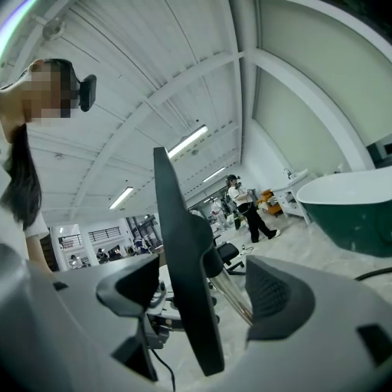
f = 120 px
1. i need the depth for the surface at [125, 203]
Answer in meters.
3.944
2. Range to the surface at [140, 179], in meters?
3.236
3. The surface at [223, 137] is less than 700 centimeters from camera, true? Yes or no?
yes
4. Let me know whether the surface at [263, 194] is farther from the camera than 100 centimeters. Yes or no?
yes
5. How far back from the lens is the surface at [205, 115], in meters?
2.221
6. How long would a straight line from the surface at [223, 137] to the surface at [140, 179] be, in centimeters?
277.9
